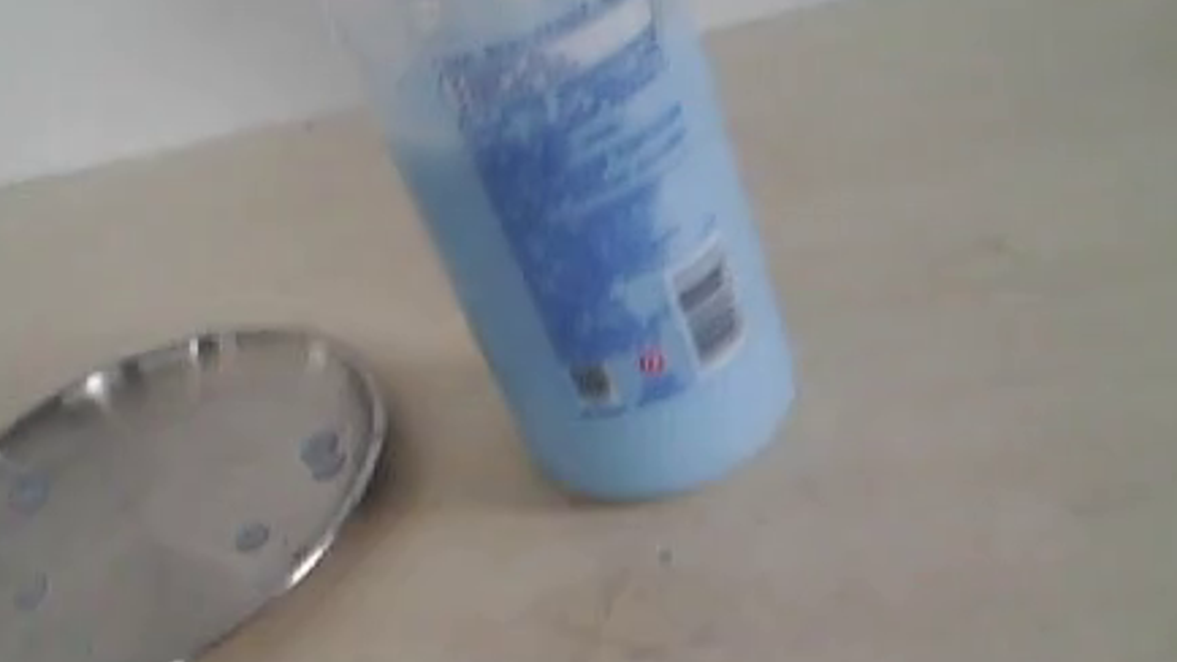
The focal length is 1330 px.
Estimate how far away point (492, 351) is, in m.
0.389
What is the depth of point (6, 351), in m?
0.648
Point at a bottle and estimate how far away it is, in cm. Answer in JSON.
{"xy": [508, 12], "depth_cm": 30.5}
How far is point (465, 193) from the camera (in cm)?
33.6
